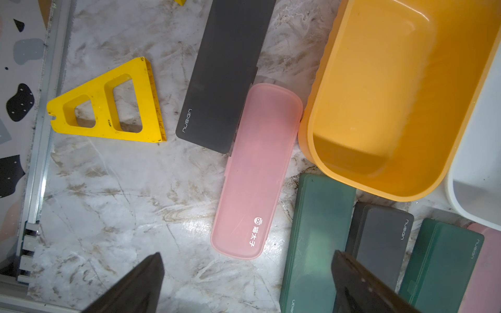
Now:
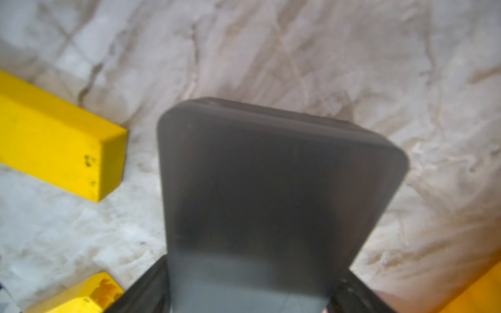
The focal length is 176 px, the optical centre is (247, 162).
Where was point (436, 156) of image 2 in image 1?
[292, 12]
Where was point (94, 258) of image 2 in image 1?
[148, 49]
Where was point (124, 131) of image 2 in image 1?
out of view
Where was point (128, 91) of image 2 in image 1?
out of view
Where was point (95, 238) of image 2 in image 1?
[157, 34]
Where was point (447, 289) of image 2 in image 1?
[310, 80]
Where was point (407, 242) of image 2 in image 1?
[290, 50]
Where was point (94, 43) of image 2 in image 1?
out of view
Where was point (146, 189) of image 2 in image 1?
[193, 10]
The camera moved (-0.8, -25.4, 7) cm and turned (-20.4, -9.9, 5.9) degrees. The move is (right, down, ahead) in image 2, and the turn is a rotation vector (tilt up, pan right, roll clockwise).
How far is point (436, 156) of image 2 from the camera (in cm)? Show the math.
Match in image 1: (292, 12)
Lens distortion: small, but non-square pixels can throw off triangulation
Depth: about 6.9 cm
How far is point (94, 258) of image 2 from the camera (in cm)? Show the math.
Match in image 1: (148, 49)
Lens distortion: small, but non-square pixels can throw off triangulation
Depth: about 11.3 cm
